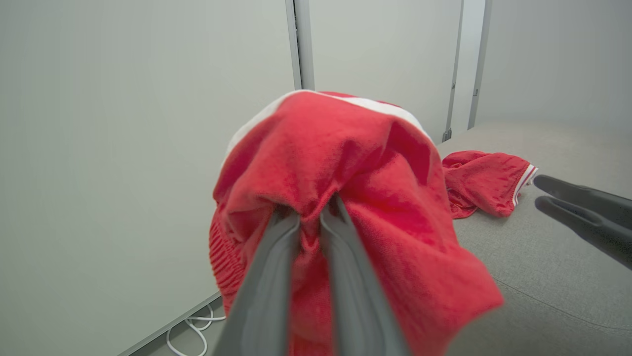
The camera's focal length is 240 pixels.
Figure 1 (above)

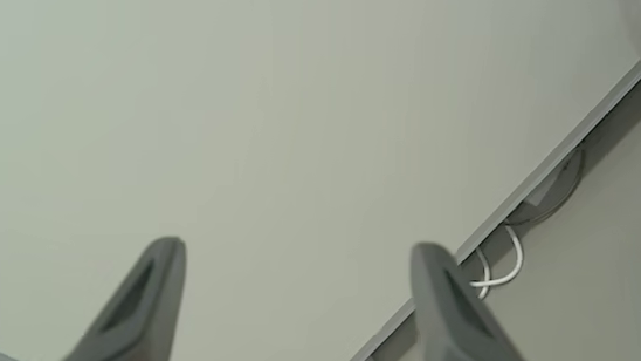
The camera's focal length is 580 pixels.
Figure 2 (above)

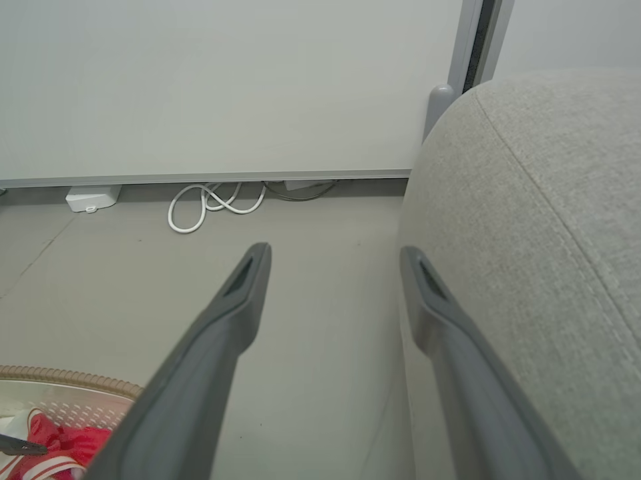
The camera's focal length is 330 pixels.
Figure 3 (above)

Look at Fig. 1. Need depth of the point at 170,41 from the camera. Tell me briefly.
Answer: Its depth is about 18.8 inches.
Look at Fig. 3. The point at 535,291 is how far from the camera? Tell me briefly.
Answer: About 5.3 inches from the camera.
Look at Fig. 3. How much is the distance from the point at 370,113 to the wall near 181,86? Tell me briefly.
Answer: About 12.5 inches.
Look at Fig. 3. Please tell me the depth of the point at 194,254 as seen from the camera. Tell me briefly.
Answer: 23.9 inches, roughly.
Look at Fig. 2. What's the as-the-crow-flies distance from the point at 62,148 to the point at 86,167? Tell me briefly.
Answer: roughly 1.5 inches
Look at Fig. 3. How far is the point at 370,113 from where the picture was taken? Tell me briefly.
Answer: I'd say 22.2 inches.
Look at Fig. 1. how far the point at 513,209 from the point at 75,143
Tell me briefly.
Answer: About 31.8 inches, straight-line.
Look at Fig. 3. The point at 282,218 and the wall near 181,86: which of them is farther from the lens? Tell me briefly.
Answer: Farther: the point at 282,218
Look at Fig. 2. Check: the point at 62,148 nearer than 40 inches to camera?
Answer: Yes.
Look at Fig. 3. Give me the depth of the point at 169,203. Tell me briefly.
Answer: Looks like 28.4 inches.
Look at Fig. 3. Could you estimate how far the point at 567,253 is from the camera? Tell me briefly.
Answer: The camera is 5.1 inches from the point at 567,253.
